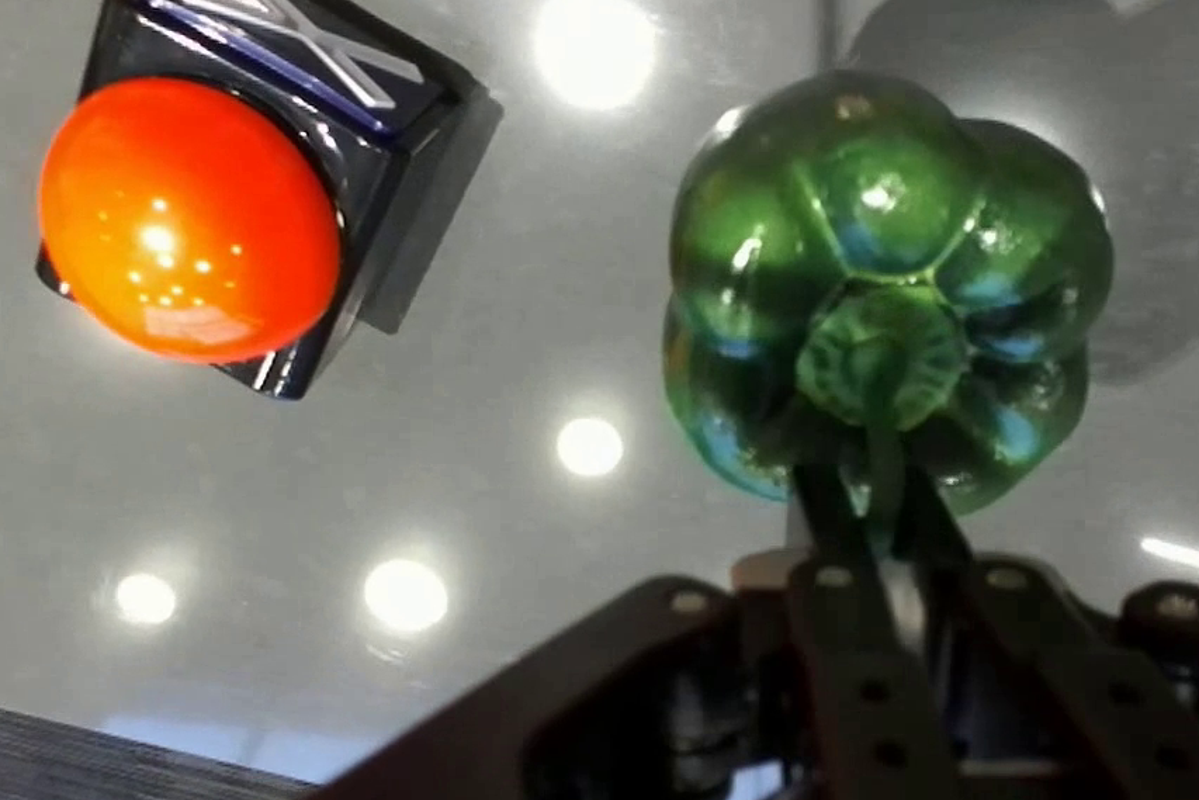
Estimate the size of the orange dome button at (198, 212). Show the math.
Actual span ≈ 8.0 cm
Edges: (111, 329), (268, 119)
Apparent span = √((268 - 111)² + (329 - 119)²) = 262 px
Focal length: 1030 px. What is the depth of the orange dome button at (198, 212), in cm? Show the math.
Distance from the camera = focal length · actual span / apparent span = 1030 · 8.0 / 262 = 31.5 cm
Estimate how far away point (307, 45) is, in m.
0.324
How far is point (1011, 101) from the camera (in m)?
0.365
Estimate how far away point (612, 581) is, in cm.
49.5
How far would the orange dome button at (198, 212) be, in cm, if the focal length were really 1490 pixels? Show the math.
Distance from the camera = focal length · actual span / apparent span = 1490 · 8.0 / 262 = 45.5 cm
